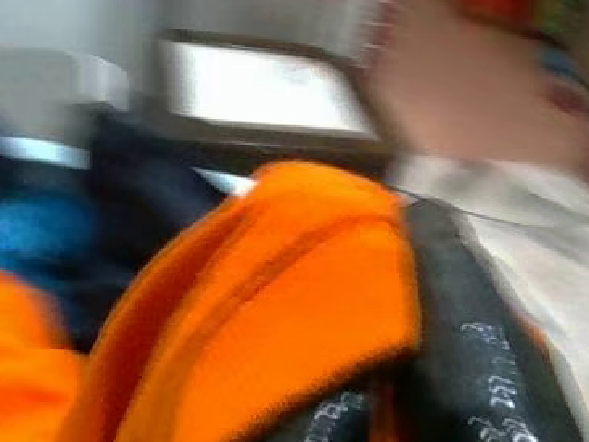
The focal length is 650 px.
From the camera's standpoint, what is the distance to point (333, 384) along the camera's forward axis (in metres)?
0.06

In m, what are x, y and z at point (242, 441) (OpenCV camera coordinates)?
(-0.005, 0.022, 0.065)

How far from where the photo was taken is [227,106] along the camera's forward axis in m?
1.04

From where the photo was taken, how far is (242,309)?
0.07 m

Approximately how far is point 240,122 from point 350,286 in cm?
94.7

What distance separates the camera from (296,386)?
0.06m

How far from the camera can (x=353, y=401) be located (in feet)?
0.20

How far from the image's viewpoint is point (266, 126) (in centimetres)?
99.7

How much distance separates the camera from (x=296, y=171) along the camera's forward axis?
9.2cm

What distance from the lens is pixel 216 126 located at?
0.98 meters

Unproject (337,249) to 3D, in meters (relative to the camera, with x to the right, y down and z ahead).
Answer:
(0.005, 0.003, 0.072)

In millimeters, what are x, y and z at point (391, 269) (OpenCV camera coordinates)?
(10, 5, 69)

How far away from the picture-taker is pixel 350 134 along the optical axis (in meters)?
1.02

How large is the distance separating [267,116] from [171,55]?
233 millimetres
